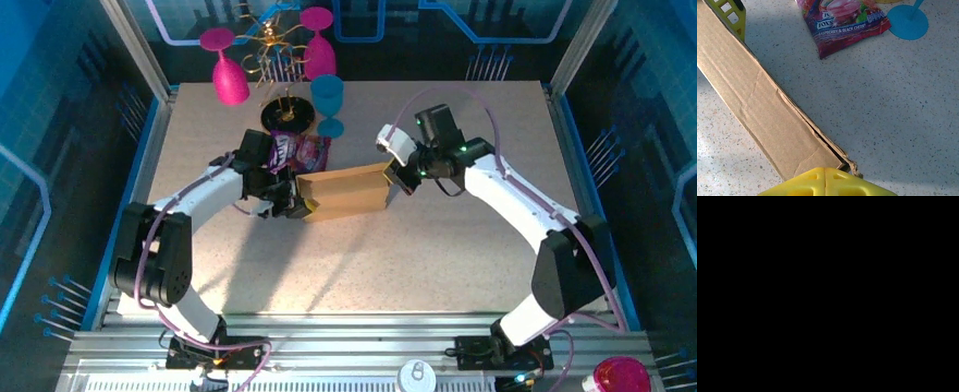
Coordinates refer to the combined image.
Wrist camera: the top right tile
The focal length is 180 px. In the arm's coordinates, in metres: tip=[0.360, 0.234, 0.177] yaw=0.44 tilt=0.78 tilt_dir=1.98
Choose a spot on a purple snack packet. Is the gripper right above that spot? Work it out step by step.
Purple snack packet: at (845, 18)
Spot straight below the gripper: (820, 172)
Gap right in the picture ~ 0.038 m
Gap up in the picture ~ 0.225 m
Picture right, in the arm's axes = (cos(yaw), sin(yaw)) = (cos(0.44), sin(0.44)) = (0.905, 0.426)
Picture up, in the arm's axes = (-sin(yaw), cos(yaw)) = (-0.426, 0.905)
Move = gap right * picture right + gap up * picture up = 0.038 * (0.905, 0.426) + 0.225 * (-0.426, 0.905) = (-0.061, 0.220) m
New position = tip + move = (0.360, 0.234) + (-0.061, 0.220) = (0.299, 0.454) m
Length of the move = sqrt((-0.061)**2 + 0.220**2) = 0.228 m
Lined up (within 0.02 m)? 0.228 >= 0.02, so no
